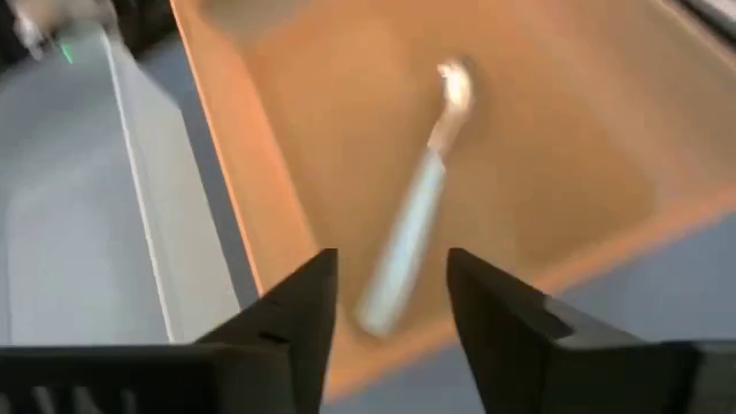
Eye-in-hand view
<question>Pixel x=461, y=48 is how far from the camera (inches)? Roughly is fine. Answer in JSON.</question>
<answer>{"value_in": 9}</answer>
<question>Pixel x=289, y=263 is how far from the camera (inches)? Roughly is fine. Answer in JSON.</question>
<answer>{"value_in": 7}</answer>
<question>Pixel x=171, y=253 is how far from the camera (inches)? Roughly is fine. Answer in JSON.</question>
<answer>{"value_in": 7}</answer>
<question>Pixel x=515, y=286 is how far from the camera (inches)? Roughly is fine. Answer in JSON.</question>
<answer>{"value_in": 3}</answer>
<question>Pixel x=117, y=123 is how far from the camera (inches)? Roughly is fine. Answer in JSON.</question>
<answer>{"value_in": 11}</answer>
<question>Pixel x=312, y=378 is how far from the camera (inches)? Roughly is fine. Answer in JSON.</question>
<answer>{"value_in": 3}</answer>
